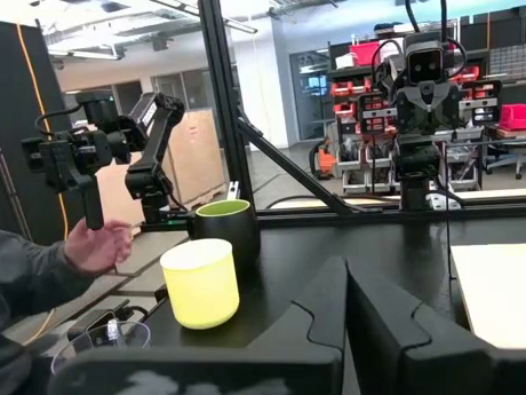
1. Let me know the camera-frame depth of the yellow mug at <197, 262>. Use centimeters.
42.5 cm
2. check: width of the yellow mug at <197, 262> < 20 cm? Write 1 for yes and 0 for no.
1
